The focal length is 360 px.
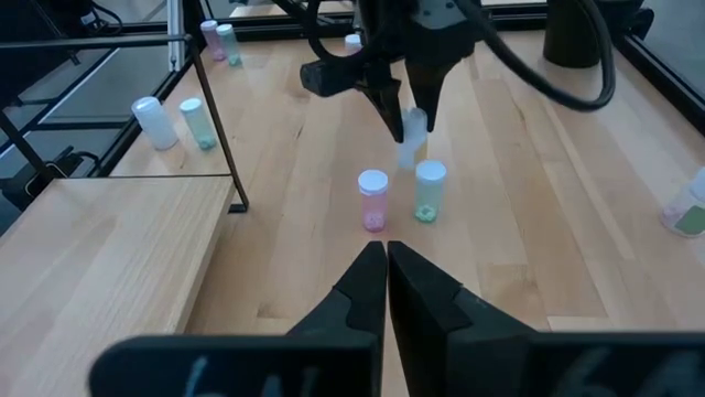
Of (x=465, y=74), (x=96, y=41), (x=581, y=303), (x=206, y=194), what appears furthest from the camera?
(x=465, y=74)

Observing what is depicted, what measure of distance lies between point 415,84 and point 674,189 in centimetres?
29.1

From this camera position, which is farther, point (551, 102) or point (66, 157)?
point (551, 102)

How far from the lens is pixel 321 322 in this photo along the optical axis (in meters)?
0.062

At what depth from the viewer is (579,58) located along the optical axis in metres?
0.529

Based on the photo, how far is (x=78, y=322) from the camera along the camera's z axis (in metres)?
0.259

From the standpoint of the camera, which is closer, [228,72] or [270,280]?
[270,280]

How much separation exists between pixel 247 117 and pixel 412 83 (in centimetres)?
25.8

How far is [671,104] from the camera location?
46.6 cm

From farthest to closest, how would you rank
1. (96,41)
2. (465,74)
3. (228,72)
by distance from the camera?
(228,72), (465,74), (96,41)

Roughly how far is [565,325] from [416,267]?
10.15 inches

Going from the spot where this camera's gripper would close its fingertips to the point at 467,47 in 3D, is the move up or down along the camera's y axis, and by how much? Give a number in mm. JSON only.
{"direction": "up", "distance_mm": 132}

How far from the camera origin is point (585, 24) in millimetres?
494

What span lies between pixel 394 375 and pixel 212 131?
365 millimetres

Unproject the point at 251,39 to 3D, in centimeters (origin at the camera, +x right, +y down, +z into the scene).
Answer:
(-19.5, -30.9, 68.8)

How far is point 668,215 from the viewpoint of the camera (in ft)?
1.094

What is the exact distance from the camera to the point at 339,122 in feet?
1.584

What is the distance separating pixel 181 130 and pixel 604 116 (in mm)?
566

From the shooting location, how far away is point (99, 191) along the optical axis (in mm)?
353

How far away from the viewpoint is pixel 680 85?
1.533 feet

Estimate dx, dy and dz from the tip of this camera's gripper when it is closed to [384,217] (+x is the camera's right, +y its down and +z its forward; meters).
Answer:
(0.021, -0.001, 0.238)

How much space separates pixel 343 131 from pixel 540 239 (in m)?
0.264

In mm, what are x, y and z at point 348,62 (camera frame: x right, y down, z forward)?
(-3, -109, 285)

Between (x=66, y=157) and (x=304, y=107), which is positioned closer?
(x=66, y=157)

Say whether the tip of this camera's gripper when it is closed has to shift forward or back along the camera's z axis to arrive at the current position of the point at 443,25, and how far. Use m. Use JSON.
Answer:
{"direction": "forward", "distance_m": 0.141}

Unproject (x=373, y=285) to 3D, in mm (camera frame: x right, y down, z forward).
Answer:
(5, 19, 78)

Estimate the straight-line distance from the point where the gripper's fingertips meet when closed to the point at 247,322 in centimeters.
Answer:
23.0
